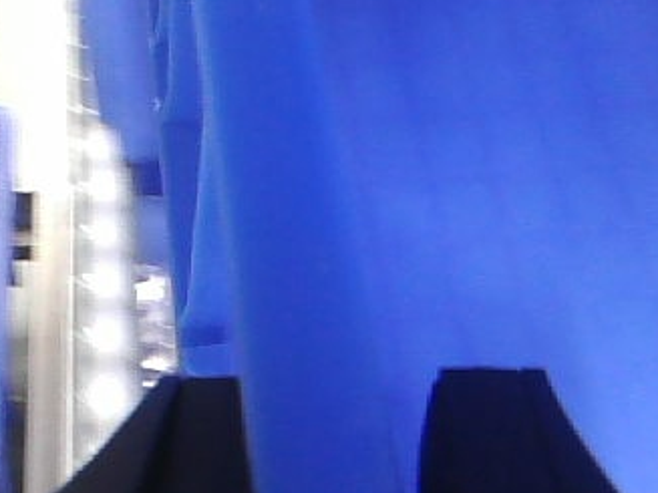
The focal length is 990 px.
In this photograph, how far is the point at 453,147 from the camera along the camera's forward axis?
319mm

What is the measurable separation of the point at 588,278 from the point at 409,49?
9.9cm

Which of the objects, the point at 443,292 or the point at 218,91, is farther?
the point at 443,292

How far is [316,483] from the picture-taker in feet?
0.315

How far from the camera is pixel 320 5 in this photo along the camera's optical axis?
346 mm

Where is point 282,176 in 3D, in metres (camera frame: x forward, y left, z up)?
(0.130, 0.006, 0.009)

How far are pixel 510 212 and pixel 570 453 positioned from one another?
0.219 meters

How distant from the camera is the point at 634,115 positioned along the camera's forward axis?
13.03 inches

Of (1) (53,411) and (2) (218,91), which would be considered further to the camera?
(1) (53,411)

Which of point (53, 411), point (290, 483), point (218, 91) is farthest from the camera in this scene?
point (53, 411)

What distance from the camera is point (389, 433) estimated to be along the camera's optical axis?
0.103 meters

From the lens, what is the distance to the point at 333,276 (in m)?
0.121

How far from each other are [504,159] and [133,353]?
0.696 feet

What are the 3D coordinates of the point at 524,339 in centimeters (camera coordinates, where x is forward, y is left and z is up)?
(28.9, -5.6, -2.6)

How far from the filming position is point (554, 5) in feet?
1.132

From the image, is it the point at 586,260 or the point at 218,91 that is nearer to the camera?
the point at 218,91

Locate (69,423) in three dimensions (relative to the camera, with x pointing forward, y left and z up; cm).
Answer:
(44.1, 11.2, -7.6)

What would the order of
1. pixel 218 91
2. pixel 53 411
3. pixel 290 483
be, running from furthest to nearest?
pixel 53 411 > pixel 218 91 > pixel 290 483

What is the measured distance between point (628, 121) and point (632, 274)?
0.058 meters

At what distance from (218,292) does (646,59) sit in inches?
6.96

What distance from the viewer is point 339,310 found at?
0.386ft

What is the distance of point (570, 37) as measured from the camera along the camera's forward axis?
1.117ft
